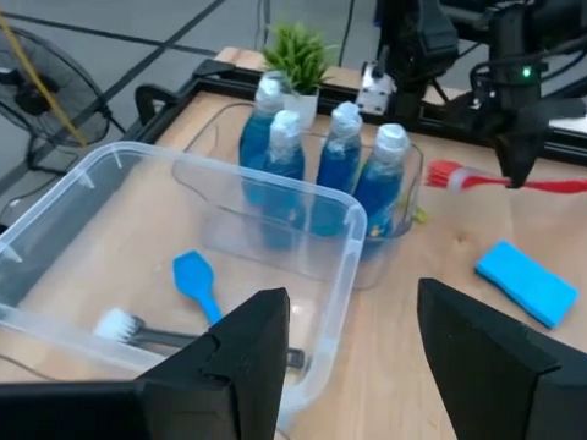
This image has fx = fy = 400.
How far ahead of the fingertips is the blue sponge, measured along the gripper's pointing direction in cm? Answer in a sentence. Answer: The axial distance from the jaws to the blue sponge is 29.8 cm.
lateral delta fingertips to the blue sponge
Report lengths in cm. Answer in a sentence. Answer: With respect to the gripper tips, the lateral displacement of the blue sponge is 25.3 cm right.
